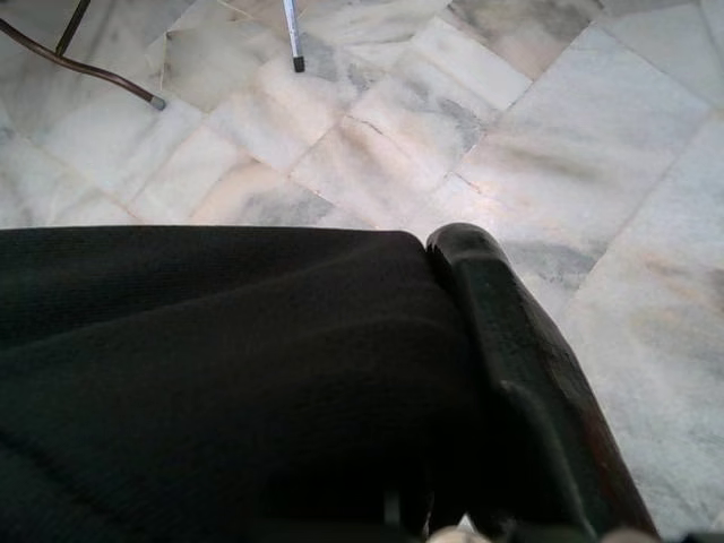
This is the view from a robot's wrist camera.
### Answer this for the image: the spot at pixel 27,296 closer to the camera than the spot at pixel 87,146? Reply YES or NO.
YES

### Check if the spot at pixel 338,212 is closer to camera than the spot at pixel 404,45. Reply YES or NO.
YES

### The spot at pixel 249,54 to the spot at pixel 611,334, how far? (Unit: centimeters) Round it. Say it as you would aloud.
ninety-eight centimetres

